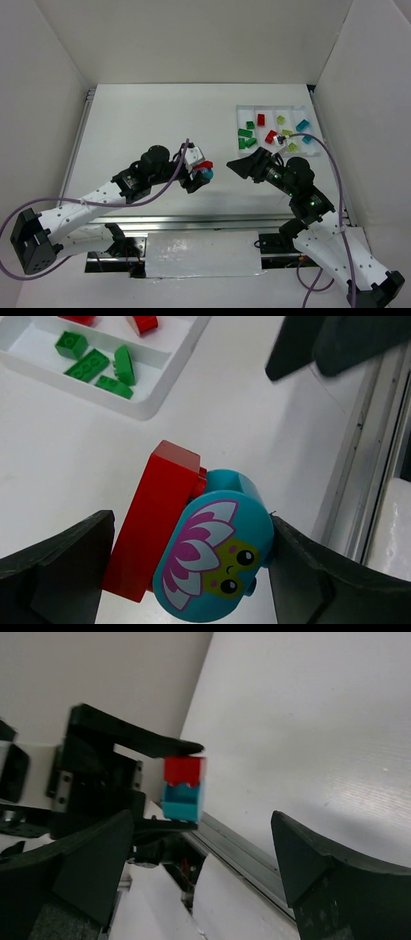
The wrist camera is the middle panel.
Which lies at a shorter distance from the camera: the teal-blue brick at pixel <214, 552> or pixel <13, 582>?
Pixel <13, 582>.
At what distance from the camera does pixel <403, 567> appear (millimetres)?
336mm.
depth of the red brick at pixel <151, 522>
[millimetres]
117mm.
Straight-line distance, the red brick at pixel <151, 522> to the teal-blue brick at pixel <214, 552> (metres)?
0.027m.
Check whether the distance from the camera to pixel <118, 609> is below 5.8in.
No.
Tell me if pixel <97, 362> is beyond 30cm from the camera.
Yes.
